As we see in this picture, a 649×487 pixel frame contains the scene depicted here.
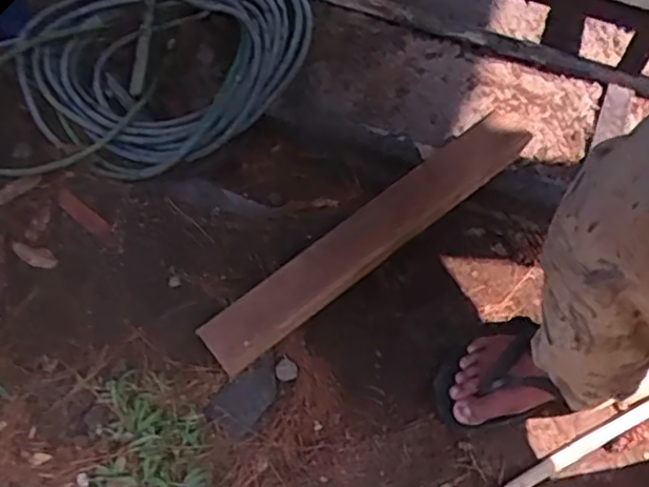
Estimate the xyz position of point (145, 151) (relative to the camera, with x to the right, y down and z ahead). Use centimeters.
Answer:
(-27.3, -13.9, 99.4)

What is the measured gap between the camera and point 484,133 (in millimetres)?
900

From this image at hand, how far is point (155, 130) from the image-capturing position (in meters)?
1.006

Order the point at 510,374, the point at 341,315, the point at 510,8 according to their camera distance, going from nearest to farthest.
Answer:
the point at 510,374, the point at 341,315, the point at 510,8

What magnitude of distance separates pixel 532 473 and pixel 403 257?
320 mm

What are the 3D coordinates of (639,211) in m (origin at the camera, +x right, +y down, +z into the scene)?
(0.205, -0.021, 0.430)

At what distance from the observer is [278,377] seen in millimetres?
830

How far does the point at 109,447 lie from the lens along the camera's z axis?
0.791 meters

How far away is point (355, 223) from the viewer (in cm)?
85.6

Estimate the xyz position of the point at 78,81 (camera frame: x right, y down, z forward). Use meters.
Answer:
(-0.431, -0.284, 1.142)

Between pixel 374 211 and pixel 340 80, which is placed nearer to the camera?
pixel 374 211

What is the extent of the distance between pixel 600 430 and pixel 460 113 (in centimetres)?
47.6

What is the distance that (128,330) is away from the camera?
2.827ft

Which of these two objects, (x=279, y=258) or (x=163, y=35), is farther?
(x=163, y=35)

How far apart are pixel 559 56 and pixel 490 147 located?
0.233m

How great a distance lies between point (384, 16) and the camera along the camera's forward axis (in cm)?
107.4

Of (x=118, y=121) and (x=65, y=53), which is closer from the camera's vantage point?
(x=118, y=121)

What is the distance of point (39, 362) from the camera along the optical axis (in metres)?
0.850

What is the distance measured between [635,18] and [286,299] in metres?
0.636

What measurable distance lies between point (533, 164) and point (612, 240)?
0.512 metres

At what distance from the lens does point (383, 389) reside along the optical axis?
2.719 ft

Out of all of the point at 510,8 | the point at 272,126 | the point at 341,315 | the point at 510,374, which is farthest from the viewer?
the point at 510,8

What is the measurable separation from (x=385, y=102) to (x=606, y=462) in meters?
0.568
